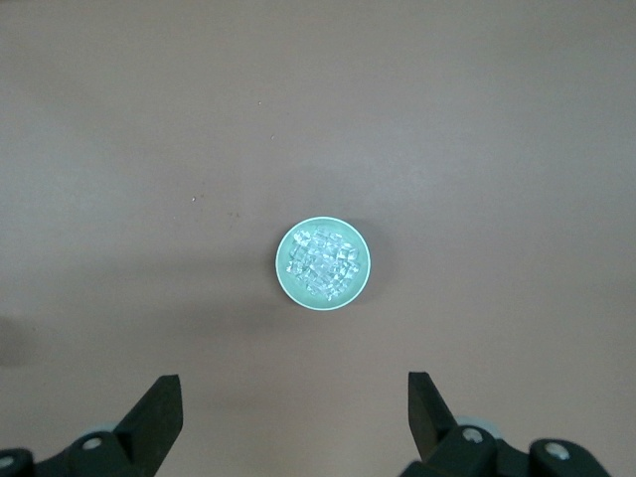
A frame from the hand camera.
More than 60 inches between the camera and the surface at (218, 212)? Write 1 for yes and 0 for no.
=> 0
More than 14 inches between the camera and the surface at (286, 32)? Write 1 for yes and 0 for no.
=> 1
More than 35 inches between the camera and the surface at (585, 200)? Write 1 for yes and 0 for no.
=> 0
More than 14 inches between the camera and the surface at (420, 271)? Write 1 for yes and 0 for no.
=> 1
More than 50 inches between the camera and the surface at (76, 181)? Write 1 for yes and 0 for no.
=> 0
